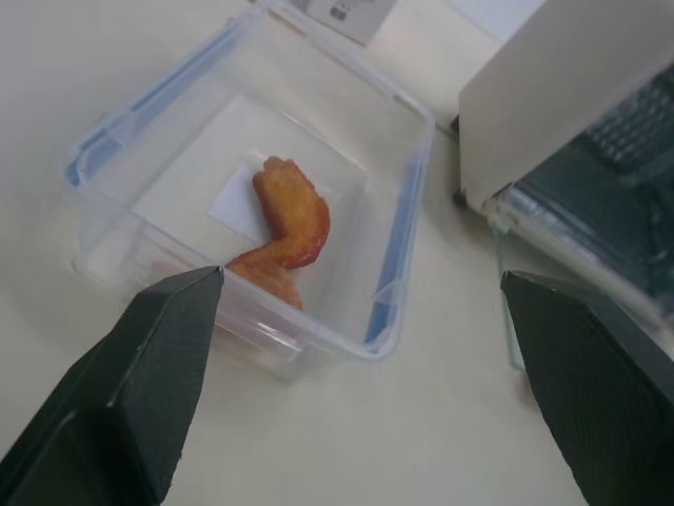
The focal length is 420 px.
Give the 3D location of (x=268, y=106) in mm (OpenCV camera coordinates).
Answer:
(-53, -113, 316)

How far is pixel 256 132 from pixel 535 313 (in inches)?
10.02

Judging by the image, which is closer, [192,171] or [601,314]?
[601,314]

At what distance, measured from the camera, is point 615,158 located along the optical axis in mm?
448

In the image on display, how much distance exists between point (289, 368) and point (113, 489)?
0.158 metres

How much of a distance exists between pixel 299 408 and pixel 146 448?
156 mm

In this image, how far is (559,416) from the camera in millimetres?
77

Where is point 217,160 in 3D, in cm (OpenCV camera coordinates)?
(-7.7, -6.1, 26.8)

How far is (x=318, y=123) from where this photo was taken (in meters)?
0.334

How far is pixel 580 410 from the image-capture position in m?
0.071

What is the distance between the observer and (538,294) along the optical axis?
85 mm

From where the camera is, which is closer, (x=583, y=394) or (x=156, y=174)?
(x=583, y=394)

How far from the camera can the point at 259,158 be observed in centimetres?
28.6

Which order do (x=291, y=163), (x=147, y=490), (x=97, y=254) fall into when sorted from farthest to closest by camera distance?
(x=291, y=163), (x=97, y=254), (x=147, y=490)

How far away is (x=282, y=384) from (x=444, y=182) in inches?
9.15

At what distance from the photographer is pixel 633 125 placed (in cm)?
41.4

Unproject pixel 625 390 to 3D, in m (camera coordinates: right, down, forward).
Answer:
(0.043, 0.021, 0.062)

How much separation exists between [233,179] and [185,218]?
0.148 ft

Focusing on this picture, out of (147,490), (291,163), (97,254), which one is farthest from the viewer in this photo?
(291,163)

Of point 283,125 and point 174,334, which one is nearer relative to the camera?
point 174,334

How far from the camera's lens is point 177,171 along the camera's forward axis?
0.814 ft

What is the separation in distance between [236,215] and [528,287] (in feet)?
0.636

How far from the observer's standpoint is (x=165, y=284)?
0.083 m
